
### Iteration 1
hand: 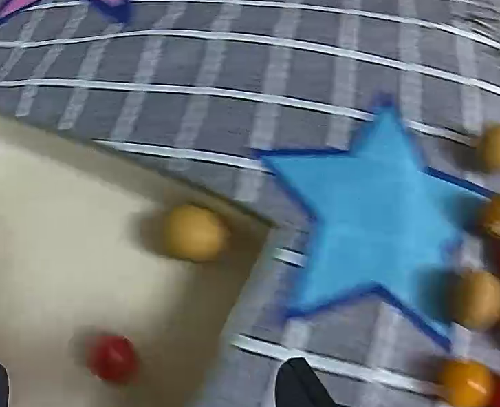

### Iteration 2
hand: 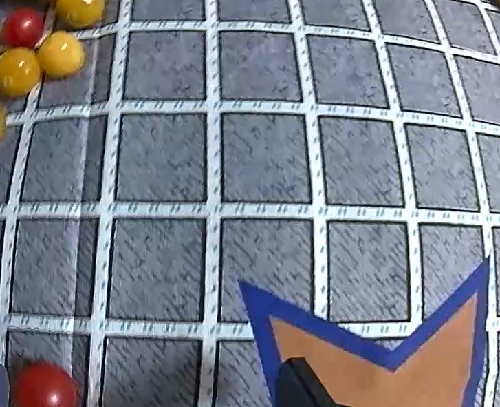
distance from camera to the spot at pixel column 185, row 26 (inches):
7.0
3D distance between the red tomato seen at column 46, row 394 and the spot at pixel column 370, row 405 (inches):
4.5
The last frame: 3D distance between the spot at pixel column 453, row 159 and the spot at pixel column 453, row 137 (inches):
0.4
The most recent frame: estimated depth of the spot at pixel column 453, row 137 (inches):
6.9
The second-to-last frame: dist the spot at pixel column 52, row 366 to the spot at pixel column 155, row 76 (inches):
6.9
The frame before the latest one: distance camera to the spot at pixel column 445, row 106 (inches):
8.8
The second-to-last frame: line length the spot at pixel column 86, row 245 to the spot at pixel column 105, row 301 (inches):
1.3
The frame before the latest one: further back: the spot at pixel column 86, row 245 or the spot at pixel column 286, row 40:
spot at pixel column 286, row 40
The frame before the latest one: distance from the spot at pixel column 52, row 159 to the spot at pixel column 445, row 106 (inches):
9.0
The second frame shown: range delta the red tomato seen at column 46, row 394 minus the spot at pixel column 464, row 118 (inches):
-2.5
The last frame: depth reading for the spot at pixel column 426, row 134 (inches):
6.8
